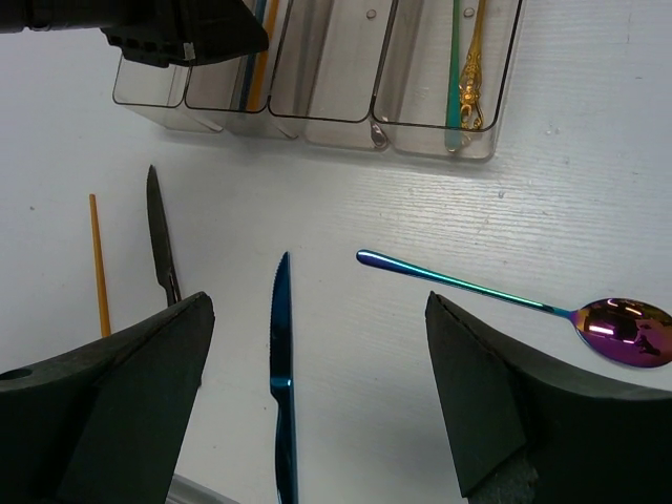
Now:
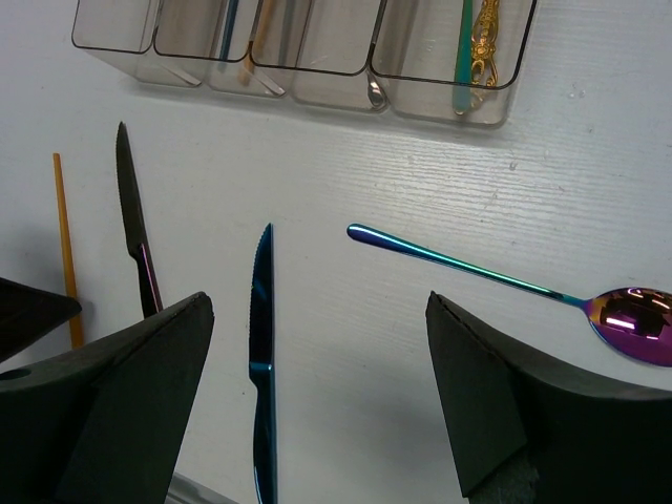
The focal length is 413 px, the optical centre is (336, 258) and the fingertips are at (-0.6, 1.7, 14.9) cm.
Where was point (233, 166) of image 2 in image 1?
[253, 201]
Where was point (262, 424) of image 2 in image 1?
[282, 436]
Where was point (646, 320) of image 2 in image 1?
[625, 327]
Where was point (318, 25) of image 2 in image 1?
[326, 80]
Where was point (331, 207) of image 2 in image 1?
[341, 235]
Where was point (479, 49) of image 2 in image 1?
[466, 96]
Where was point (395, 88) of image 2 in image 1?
[394, 130]
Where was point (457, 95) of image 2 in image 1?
[448, 135]
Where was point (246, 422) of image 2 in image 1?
[268, 436]
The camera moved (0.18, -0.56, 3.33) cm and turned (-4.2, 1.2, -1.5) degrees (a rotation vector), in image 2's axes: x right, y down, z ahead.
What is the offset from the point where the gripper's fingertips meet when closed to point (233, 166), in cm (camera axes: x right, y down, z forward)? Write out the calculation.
Match in image 1: (253, 201)
Lens distortion: small
Corrected for the turn = (253, 201) rotated by (4.2, -1.2, 1.5) degrees = (245, 167)
Disparity in x = 245 - 233 = 12 px
Pixels from centre = 245 - 336 = -91 px
Depth = (focal length · move right - pixels from centre · move ahead) / disparity = (413 · 0.18 - (-91) · 3.33) / 12 = (74.34 - (-303.03)) / 12 = 377.37 / 12 = 31.4 cm
Right of the camera = (x - centre x) · depth / focal length = (233 - 336) · 31.4 / 413 = -7.8 cm
Down from the camera = (y - centre y) · depth / focal length = (166 - 258) · 31.4 / 413 = -7.0 cm
Offset = (right, down, depth) - fingertips = (-7.8, -7.0, 31.4) - (-0.6, 1.7, 14.9) = (-7.2, -8.7, 16.5) cm
If I closed now, would that point be between the fingertips? no
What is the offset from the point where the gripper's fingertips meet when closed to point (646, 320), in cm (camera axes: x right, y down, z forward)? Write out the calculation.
Match in image 1: (625, 327)
Lens distortion: small
Corrected for the turn = (625, 327) rotated by (4.2, -1.2, 1.5) degrees = (608, 303)
Disparity in x = 608 - 646 = -38 px
Pixels from centre = 608 - 336 = 272 px
Depth = (focal length · move right - pixels from centre · move ahead) / disparity = (413 · 0.18 - 272 · 3.33) / (-38) = (74.34 - 905.76) / (-38) = -831.42 / (-38) = 21.9 cm
Right of the camera ≈ 16.7 cm
Down from the camera ≈ 3.4 cm
Offset = (right, down, depth) - fingertips = (16.7, 3.4, 21.9) - (-0.6, 1.7, 14.9) = (17.3, 1.7, 7.0) cm
If I closed now, would that point be between the fingertips? no
